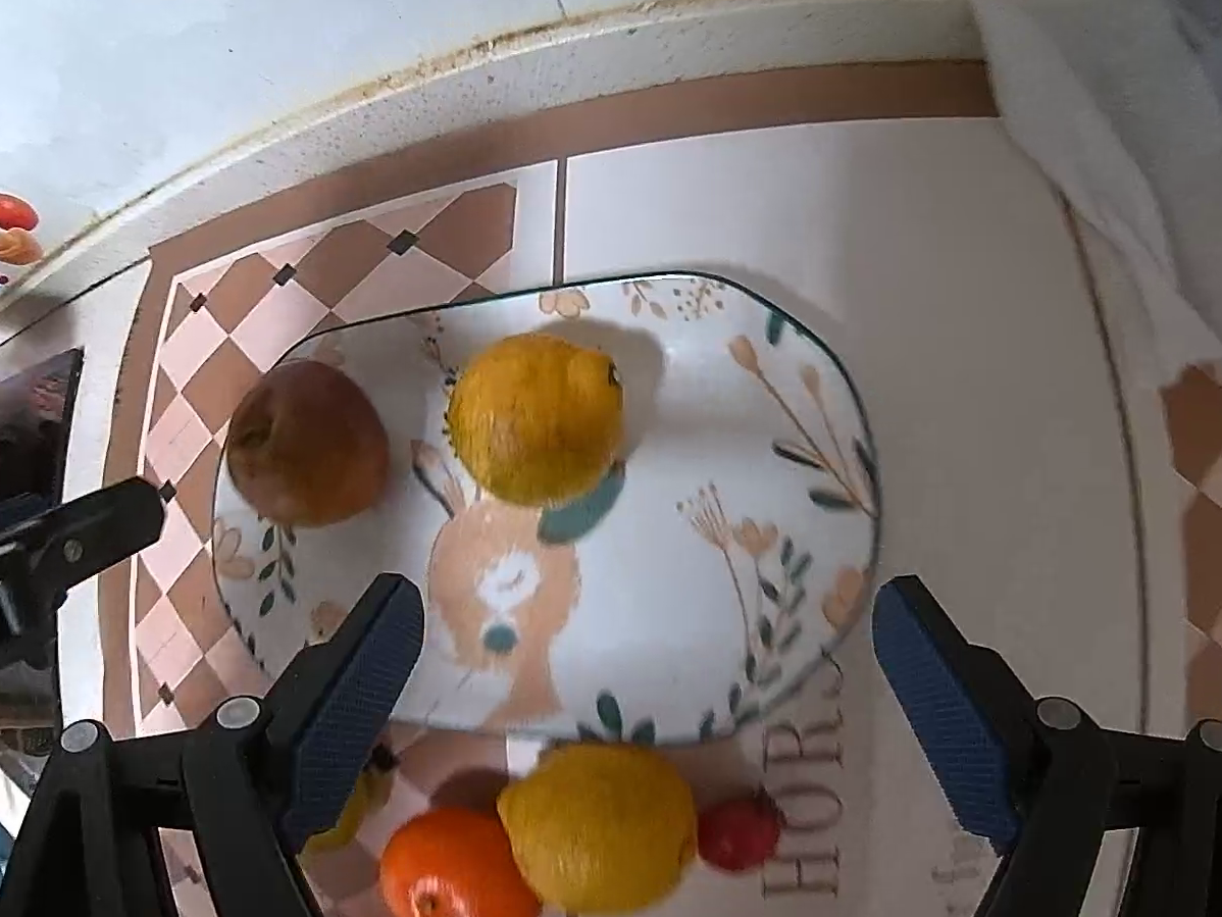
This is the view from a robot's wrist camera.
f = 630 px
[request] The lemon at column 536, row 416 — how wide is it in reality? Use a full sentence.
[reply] A gripper closing on the lemon at column 536, row 416 needs an opening of about 5.6 cm.
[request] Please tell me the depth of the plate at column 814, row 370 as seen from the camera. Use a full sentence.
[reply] The camera is separated from the plate at column 814, row 370 by 20.2 cm.
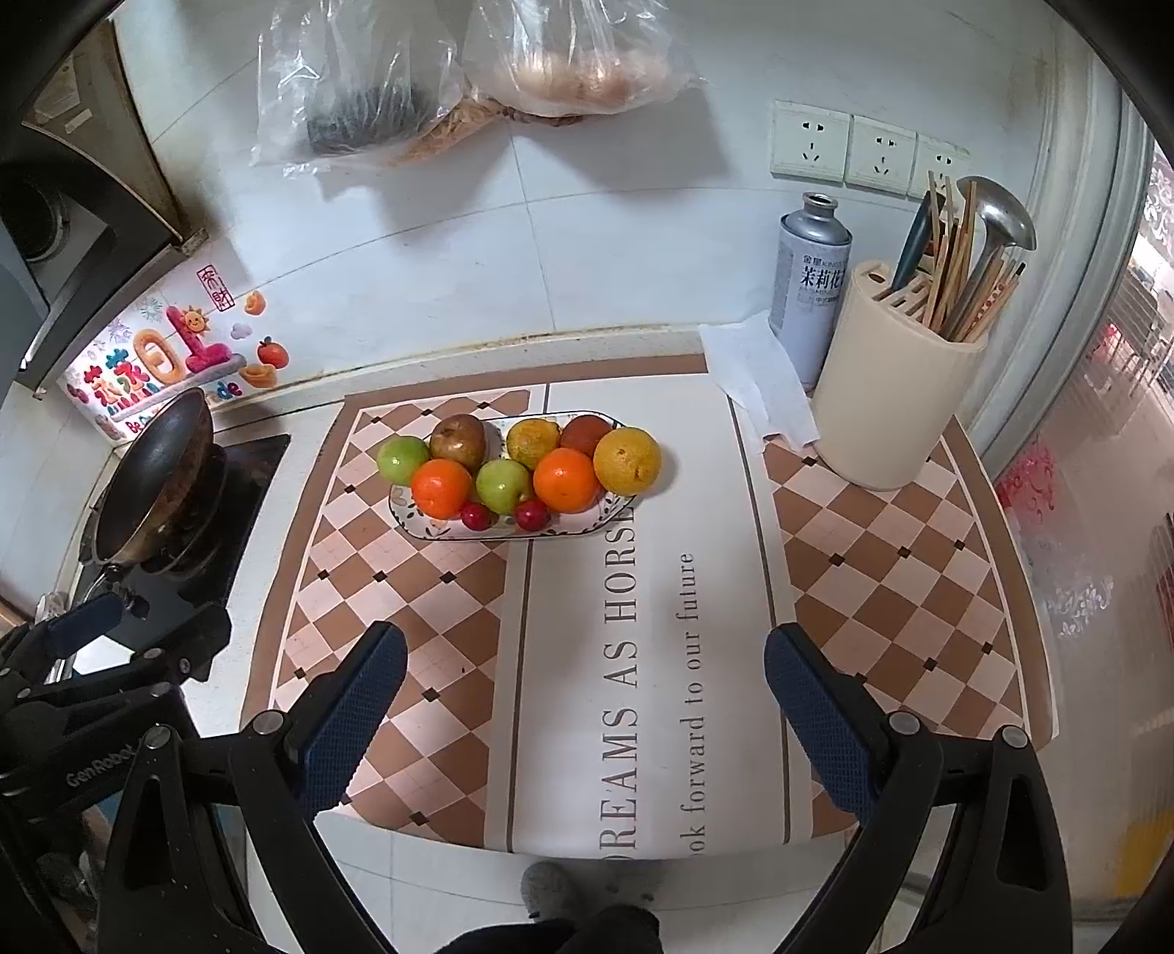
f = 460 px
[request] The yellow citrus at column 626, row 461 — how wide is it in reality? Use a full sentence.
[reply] A gripper closing on the yellow citrus at column 626, row 461 needs an opening of about 6.1 cm.
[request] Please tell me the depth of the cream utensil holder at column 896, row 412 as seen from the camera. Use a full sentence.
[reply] The camera is separated from the cream utensil holder at column 896, row 412 by 33.7 cm.
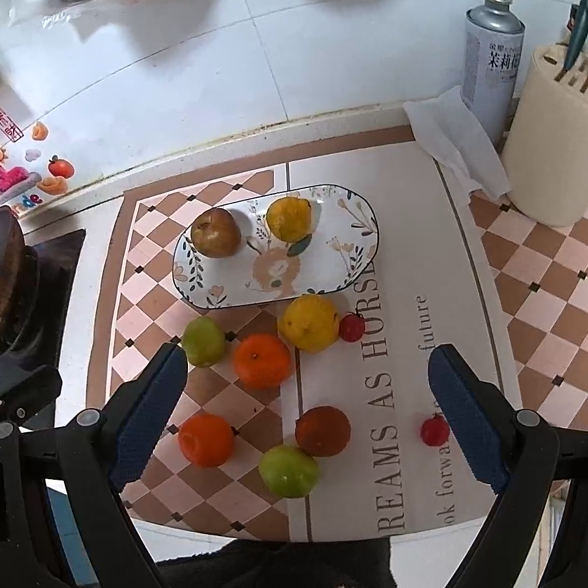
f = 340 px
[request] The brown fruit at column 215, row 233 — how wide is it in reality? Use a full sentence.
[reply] A gripper closing on the brown fruit at column 215, row 233 needs an opening of about 6.3 cm.
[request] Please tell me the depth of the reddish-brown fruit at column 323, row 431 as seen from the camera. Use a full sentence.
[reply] The camera is separated from the reddish-brown fruit at column 323, row 431 by 29.0 cm.
